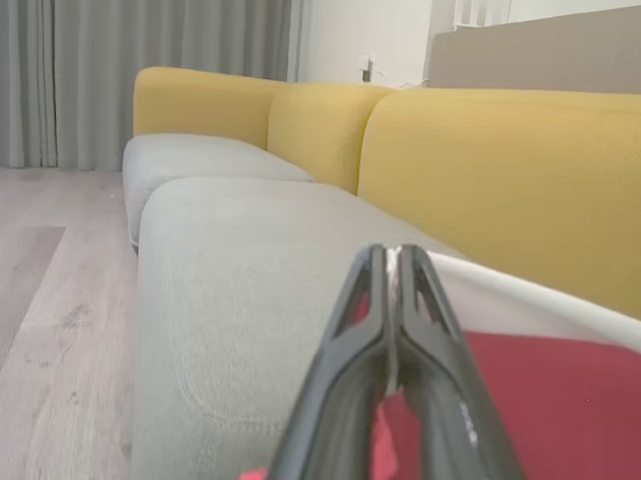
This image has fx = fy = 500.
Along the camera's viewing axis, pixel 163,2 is 11 feet out.
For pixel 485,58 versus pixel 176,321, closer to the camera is pixel 176,321.
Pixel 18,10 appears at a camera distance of 10 feet.
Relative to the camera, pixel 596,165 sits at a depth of 2 feet.
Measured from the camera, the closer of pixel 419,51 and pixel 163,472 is pixel 163,472.
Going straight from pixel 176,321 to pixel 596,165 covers 2 feet.
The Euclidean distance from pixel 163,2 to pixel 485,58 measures 8 feet.
